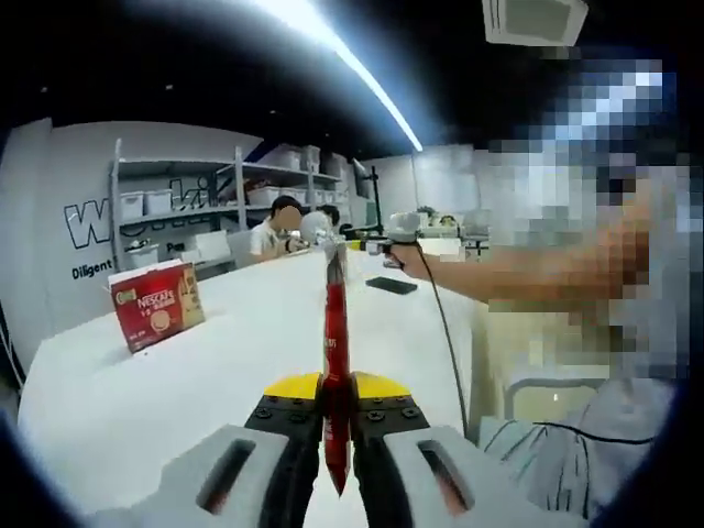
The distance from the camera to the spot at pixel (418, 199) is 15.7 feet.
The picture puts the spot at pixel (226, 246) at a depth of 7.8 feet.
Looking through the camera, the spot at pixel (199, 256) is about 6.8 feet away.
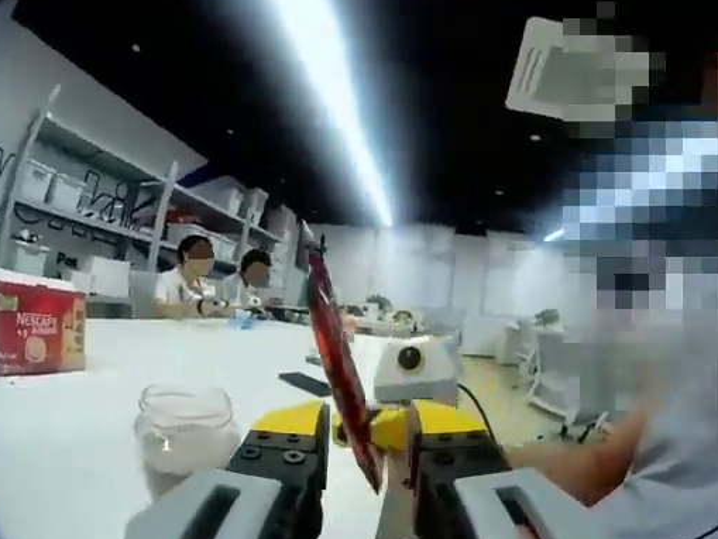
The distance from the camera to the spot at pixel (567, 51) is 3.6 feet.
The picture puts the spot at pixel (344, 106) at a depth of 7.3 feet.
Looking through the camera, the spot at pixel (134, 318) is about 4.8 feet away.
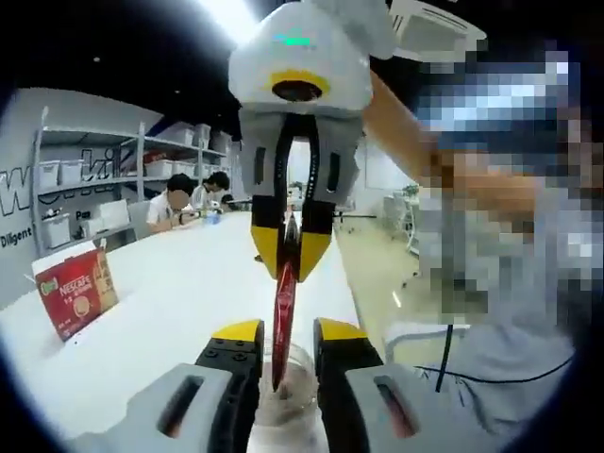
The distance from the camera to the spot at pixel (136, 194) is 7.4 feet.
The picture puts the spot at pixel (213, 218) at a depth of 4.8 feet.
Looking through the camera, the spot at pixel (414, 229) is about 5.7 feet away.
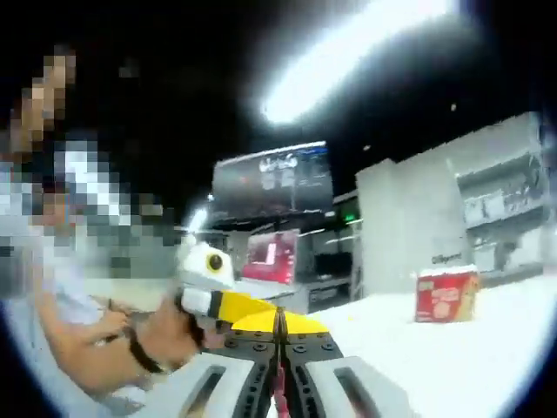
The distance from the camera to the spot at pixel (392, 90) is 4.4 feet.
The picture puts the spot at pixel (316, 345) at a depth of 0.2 feet.
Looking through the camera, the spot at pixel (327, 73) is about 4.5 feet away.
